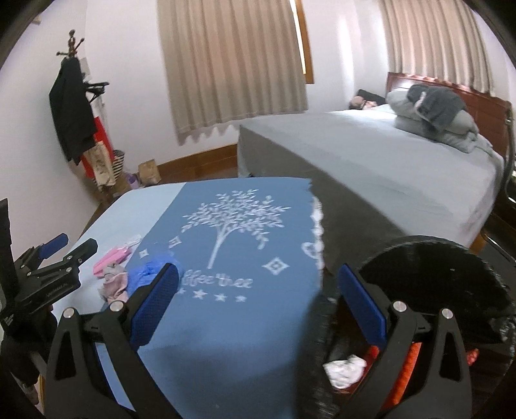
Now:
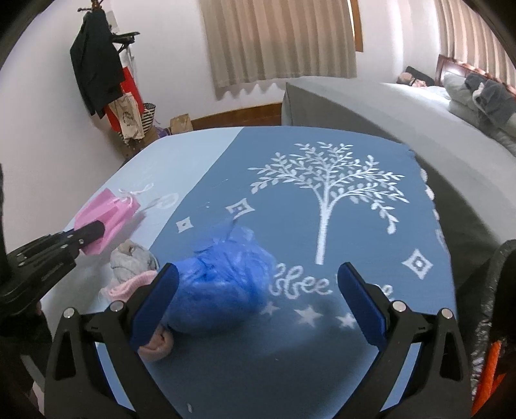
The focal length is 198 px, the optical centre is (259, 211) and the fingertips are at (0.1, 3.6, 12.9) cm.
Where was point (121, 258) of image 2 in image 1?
[109, 269]
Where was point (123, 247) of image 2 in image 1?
[109, 264]
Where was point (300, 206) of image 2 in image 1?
[206, 238]
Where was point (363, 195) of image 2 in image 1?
[249, 227]
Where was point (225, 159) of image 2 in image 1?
[169, 210]
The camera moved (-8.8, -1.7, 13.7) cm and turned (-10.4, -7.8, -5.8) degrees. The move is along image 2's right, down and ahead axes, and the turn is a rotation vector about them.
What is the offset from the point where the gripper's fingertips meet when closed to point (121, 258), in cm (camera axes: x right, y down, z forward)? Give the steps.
In image 1: (109, 269)
Lens distortion: too large to triangulate
Depth by eye ≈ 13.3 cm
Right of the camera ≈ -11.5 cm
Down from the camera ≈ 4.0 cm
Offset = (right, down, depth) - fingertips = (-11.5, 4.0, 13.3) - (0.1, 3.6, 12.9) = (-11.6, 0.4, 0.4) cm
Between the fingers? no
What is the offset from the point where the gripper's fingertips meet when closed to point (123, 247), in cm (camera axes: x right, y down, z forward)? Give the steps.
In image 1: (109, 264)
Lens distortion: too large to triangulate
Depth by eye ≈ 14.1 cm
Right of the camera ≈ -11.9 cm
Down from the camera ≈ 3.1 cm
Offset = (right, down, depth) - fingertips = (-11.9, 3.1, 14.1) - (0.1, 3.6, 12.9) = (-12.0, -0.5, 1.2) cm
Between the fingers? no
